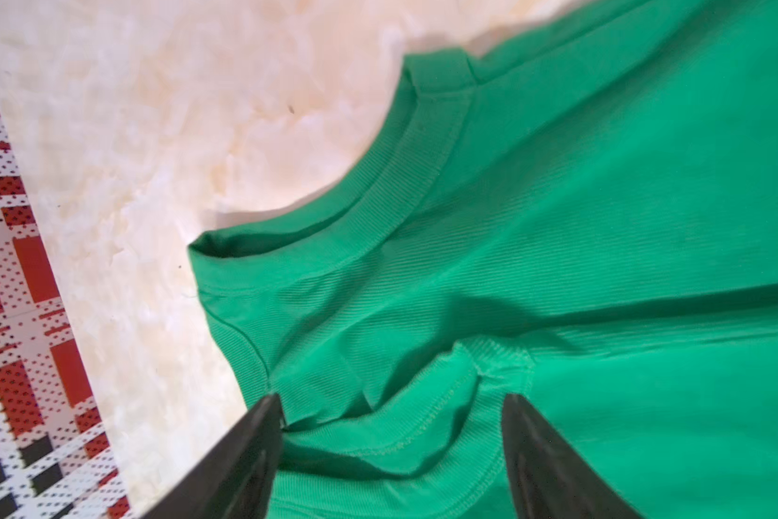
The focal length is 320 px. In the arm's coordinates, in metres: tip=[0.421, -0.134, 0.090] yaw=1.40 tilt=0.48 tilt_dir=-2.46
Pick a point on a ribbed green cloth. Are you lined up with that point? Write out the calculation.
Ribbed green cloth: at (570, 241)
Where the gripper would land: (441, 315)
Error right in the picture ≈ 0.056 m
Error up in the picture ≈ 0.040 m
Picture right, in the arm's axes = (cos(yaw), sin(yaw)) = (cos(1.40), sin(1.40)) = (0.170, 0.985)
Picture up, in the arm's axes = (-sin(yaw), cos(yaw)) = (-0.985, 0.170)
Move = error right · picture right + error up · picture up = 0.056 · (0.170, 0.985) + 0.040 · (-0.985, 0.170) = (-0.030, 0.062) m
Target = tip + move = (0.421, -0.134) + (-0.030, 0.062) = (0.391, -0.072) m
Length of the move = √((-0.030)² + 0.062²) = 0.069 m
Lined up (within 0.02 m)? 0.069 ≥ 0.02, so no
